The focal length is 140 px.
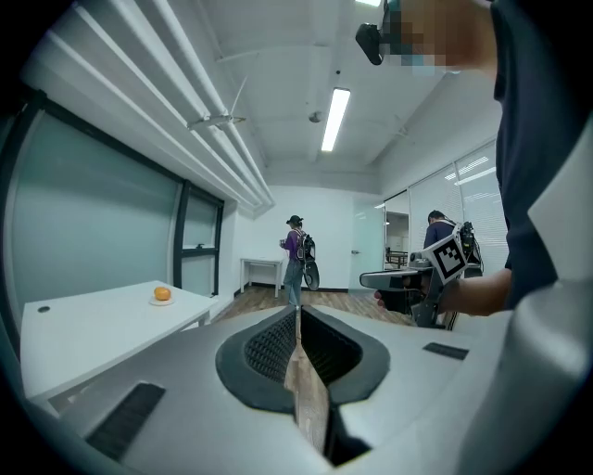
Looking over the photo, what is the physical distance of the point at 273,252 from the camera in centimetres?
332.1

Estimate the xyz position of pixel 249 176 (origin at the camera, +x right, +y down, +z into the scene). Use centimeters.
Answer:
(-76.1, -93.6, 202.2)

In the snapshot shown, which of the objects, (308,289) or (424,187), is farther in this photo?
(308,289)

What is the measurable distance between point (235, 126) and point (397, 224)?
424.8 centimetres

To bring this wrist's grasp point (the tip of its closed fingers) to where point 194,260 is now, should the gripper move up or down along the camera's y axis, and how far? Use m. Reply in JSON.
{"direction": "down", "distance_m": 0.297}

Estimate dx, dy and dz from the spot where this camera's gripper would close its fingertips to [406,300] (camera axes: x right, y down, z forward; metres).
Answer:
(0.193, 0.065, 0.100)

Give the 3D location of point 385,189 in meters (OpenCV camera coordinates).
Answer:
(2.254, -1.211, 3.170)

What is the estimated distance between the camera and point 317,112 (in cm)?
173.6

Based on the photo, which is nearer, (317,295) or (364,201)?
(317,295)

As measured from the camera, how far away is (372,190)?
3.386 metres

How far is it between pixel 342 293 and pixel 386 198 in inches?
103.57

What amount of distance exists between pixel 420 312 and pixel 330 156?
13.058 feet

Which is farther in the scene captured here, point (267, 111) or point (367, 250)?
point (367, 250)

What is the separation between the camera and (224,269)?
2.326 m

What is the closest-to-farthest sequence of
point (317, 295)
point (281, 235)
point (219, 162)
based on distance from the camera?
point (219, 162)
point (317, 295)
point (281, 235)

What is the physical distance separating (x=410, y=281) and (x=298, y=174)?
3.671 meters

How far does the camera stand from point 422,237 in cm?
205.8

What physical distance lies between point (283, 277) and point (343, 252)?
5.140ft

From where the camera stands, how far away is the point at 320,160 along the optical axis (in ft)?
11.381

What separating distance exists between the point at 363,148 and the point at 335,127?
1.567 meters

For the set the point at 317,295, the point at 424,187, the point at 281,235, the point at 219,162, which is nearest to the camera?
the point at 219,162

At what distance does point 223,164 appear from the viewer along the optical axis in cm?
159.8

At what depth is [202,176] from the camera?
4.598 feet

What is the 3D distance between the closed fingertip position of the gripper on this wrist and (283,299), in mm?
2843

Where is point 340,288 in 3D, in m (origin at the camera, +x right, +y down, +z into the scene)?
(1.032, 1.265, 3.243)

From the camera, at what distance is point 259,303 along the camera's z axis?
236.9 centimetres

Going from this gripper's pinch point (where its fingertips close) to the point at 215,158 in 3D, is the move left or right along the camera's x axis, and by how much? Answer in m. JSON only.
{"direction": "left", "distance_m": 1.008}
